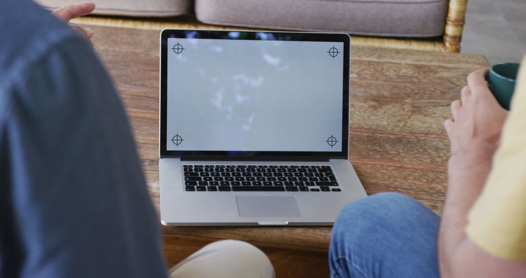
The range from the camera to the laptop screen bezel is 1.7 m.
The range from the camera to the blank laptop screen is 1.7 m.
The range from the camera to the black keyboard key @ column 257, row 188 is 1.6 m.
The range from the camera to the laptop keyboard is 1.6 m.
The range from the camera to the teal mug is 1.4 m.
